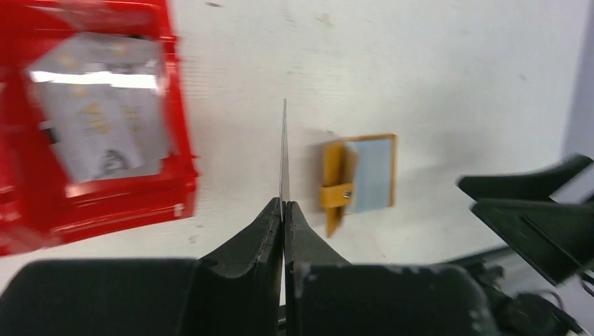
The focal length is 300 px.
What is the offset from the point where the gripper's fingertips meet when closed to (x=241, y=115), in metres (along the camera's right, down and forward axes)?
(-0.052, -0.077, 0.173)

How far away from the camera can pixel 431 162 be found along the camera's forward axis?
462 millimetres

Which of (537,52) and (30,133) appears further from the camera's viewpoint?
(537,52)

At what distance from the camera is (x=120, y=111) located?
0.856 feet

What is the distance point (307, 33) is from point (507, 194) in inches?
11.01

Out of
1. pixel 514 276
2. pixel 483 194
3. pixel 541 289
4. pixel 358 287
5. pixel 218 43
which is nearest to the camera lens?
pixel 358 287

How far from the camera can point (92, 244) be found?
28.5cm

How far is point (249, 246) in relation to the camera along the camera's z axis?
87 millimetres

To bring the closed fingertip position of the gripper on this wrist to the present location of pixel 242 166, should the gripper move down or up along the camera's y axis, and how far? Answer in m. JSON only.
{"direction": "up", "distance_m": 0.023}

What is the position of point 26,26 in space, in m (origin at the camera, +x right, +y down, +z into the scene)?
(-0.191, -0.103, 0.213)

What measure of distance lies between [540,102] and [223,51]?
0.587 meters

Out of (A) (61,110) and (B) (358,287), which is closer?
(B) (358,287)

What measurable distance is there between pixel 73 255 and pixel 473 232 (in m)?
0.590

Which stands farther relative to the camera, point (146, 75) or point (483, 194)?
point (483, 194)

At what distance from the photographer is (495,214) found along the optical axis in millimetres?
247

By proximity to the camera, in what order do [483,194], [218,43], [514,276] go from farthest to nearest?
[514,276]
[483,194]
[218,43]

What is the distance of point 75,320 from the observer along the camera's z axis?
0.095 feet

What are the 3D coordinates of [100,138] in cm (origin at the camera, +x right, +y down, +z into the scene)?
(-16.7, -2.8, 25.8)

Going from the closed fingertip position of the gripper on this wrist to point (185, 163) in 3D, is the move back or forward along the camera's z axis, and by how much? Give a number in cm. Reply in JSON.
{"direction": "forward", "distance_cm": 8.3}

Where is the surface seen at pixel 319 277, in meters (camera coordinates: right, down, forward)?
(0.003, 0.011, 0.032)

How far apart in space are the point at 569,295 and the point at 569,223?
64.9cm

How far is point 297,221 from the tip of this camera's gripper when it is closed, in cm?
3.9

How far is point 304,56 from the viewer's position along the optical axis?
0.341 m

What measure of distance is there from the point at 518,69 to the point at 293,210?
1.885 feet

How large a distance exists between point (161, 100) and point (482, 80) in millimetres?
472

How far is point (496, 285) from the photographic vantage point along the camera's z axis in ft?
1.909

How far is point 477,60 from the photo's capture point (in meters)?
0.463
